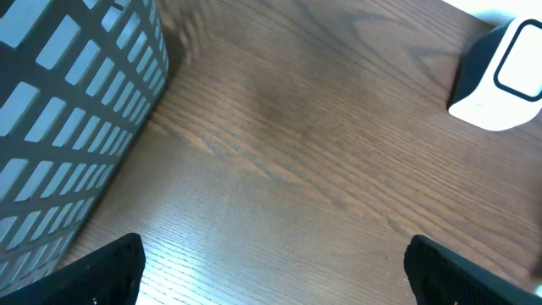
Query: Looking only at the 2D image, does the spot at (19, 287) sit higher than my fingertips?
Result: No.
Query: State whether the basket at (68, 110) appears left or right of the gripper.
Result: Left.
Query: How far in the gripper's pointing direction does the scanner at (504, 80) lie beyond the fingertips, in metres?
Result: 0.26 metres.
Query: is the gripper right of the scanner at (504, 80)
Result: No.
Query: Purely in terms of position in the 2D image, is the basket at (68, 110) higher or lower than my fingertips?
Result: Higher.
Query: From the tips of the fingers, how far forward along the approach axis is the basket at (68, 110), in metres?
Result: 0.08 metres.
